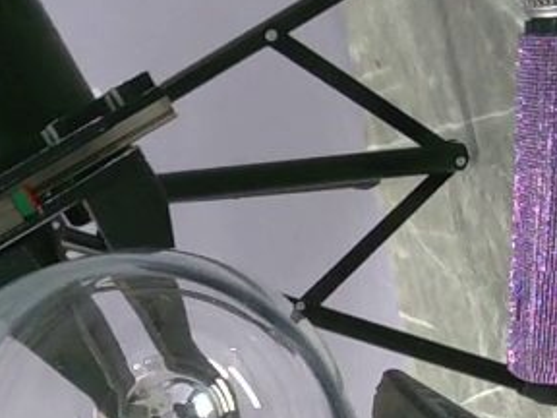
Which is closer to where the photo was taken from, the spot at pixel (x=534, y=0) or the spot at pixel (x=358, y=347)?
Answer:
The nearer one is the spot at pixel (x=534, y=0).
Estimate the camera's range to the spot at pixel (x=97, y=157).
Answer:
Around 208mm.
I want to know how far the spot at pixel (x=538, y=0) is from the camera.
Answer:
Somewhere near 379mm.
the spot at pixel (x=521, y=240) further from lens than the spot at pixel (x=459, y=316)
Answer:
No
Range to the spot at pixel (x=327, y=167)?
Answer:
The spot at pixel (x=327, y=167) sits about 493mm away.
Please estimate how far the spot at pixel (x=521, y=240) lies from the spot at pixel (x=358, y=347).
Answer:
Just about 265mm.
